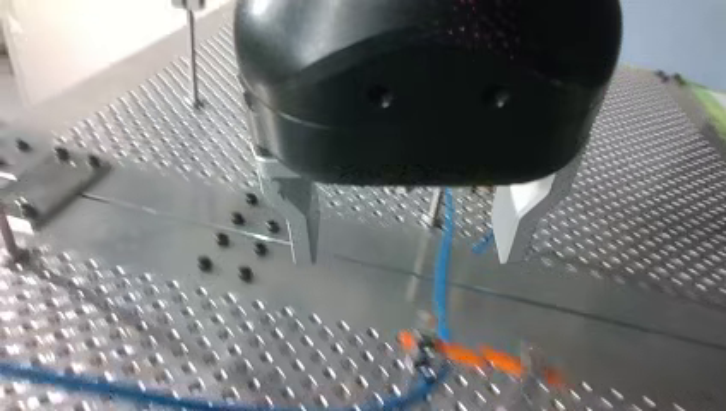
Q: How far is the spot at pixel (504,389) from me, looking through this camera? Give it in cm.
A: 32.9 centimeters
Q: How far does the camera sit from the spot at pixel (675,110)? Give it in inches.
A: 31.3 inches
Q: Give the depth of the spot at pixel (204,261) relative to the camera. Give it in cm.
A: 37.8 centimeters
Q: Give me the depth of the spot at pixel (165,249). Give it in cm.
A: 38.8 centimeters
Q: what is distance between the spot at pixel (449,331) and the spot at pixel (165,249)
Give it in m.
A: 0.217 meters
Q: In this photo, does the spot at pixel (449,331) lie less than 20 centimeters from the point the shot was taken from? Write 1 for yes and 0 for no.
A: 0
